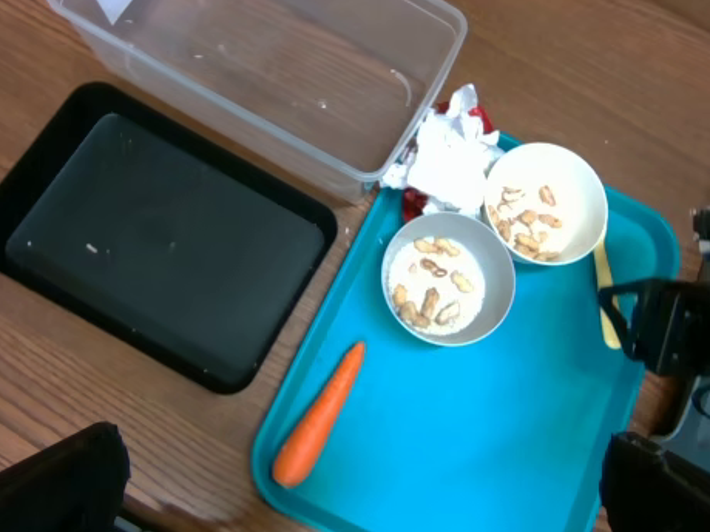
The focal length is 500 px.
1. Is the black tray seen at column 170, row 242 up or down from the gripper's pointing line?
down
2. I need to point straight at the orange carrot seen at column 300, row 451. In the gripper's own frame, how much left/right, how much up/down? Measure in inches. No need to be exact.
left by 2, then down by 10
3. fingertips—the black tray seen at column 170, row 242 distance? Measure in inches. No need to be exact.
16
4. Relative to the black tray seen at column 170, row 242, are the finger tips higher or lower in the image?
lower
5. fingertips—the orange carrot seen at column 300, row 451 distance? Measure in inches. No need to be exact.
14
